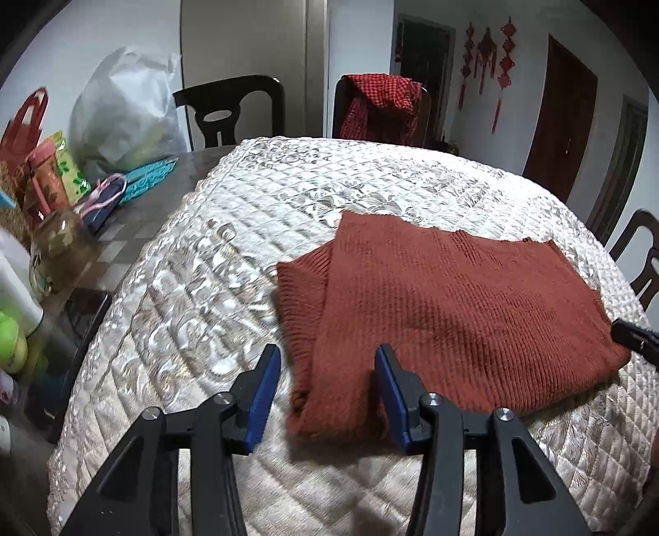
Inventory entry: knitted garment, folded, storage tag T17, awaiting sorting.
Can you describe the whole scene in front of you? A folded rust-red ribbed knit lies on a table with a shiny, quilted silvery-cream cover, and black gripper jaws with blue inner faces reach in from the bottom. Dark chairs stand around the table, one with a red checked cloth over its back, and assorted household items crowd the left side. Behind are pale walls, dark doors and red hanging ornaments.
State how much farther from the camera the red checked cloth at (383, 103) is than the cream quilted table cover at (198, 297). ~573 mm
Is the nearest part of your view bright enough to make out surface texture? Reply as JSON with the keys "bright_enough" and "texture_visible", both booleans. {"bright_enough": true, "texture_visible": true}
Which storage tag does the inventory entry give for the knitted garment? Tag T17
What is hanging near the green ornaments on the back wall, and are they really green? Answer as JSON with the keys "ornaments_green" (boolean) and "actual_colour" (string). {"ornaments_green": false, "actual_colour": "red"}
